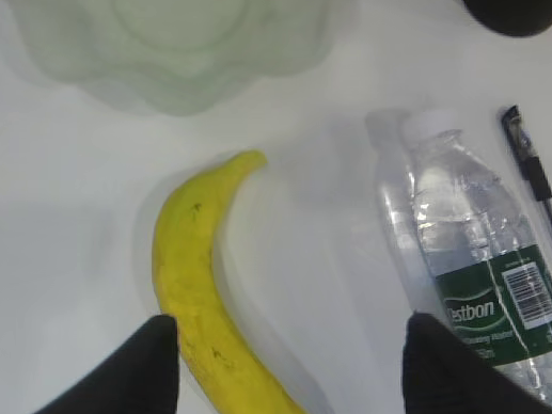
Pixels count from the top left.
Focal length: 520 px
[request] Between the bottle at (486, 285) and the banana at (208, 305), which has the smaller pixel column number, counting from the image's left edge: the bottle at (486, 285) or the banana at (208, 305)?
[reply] The banana.
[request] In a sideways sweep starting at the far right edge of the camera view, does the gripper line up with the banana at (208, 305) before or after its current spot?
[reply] After.
